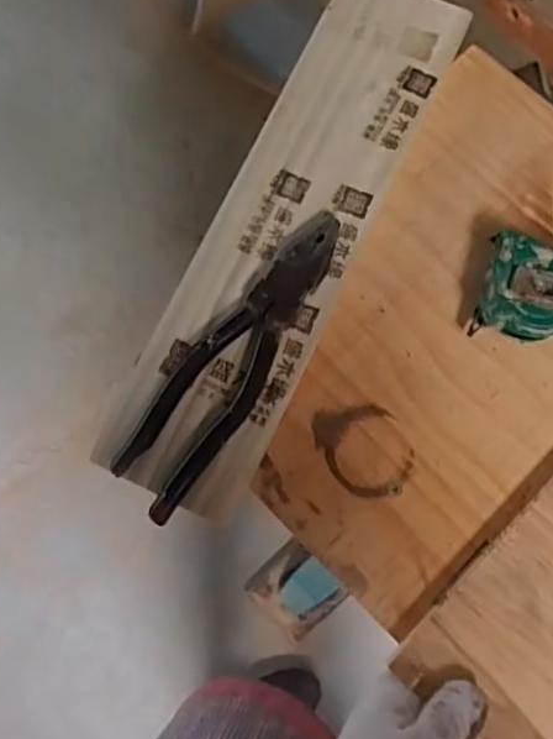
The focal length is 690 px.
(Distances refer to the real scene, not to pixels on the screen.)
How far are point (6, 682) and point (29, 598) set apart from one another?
0.126 m

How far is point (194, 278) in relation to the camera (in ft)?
1.364

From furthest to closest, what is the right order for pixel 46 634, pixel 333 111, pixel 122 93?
pixel 122 93
pixel 46 634
pixel 333 111

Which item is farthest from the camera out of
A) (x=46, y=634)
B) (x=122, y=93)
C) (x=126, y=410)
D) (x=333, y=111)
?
(x=122, y=93)

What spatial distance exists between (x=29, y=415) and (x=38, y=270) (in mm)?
249

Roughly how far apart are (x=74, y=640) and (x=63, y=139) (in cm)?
84.3

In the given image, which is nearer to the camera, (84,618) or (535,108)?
(535,108)

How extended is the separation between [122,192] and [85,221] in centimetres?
8.7

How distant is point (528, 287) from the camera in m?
0.399

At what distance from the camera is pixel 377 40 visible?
0.452m

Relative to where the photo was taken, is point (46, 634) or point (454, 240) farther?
point (46, 634)

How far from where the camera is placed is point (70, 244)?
1185 mm

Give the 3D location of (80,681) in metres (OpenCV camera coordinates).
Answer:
(-0.306, 0.487, 1.067)

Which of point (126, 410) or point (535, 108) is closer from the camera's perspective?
point (126, 410)

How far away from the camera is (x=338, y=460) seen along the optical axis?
16.05 inches

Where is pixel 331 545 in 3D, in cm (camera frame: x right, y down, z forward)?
(3.2, 10.1, 39.7)

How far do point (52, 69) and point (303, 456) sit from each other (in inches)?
40.92

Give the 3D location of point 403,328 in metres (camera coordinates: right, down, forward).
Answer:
(0.078, -0.026, 0.426)

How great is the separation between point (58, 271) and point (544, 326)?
0.950 m

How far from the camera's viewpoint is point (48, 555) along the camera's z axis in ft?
3.688

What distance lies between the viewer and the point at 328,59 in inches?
17.69

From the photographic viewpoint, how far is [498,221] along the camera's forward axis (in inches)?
17.30

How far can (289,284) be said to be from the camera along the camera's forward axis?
40.2 cm
